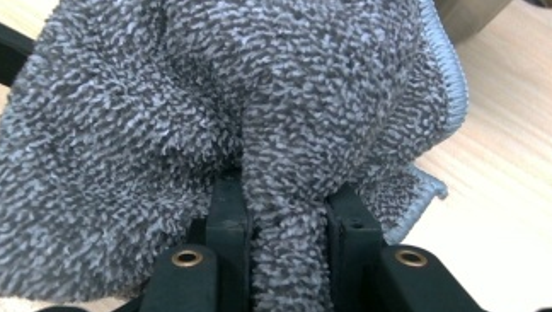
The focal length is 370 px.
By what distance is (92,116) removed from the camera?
0.271ft

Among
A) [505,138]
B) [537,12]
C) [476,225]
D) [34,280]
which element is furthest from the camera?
[537,12]

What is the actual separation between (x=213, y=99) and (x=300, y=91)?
0.069ft

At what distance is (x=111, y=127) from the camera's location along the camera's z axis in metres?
0.083

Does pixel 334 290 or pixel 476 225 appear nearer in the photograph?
pixel 334 290

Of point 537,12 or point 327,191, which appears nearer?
point 327,191

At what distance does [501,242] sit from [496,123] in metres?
0.080

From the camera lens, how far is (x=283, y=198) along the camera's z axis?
8.1cm

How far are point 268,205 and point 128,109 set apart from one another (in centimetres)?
3.9

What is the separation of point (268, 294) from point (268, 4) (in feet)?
0.202

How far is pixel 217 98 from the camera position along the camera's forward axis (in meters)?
0.086

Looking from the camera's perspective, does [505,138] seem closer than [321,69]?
No

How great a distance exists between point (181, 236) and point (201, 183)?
0.047ft

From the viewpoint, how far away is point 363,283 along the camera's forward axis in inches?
2.90

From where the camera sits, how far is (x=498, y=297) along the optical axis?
19.1cm

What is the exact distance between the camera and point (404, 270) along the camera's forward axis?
0.067 m

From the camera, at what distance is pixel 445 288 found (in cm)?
6.2

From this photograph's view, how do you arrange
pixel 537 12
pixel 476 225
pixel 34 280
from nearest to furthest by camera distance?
pixel 34 280 → pixel 476 225 → pixel 537 12

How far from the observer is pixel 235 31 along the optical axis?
0.082m

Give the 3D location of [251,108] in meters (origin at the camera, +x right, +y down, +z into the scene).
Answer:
(-0.006, -0.010, 0.082)

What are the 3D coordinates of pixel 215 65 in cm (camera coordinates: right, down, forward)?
(-1.3, -2.0, 8.2)

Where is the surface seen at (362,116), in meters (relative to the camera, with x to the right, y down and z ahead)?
(0.019, -0.009, 0.084)

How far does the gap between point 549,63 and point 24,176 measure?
33.0 cm
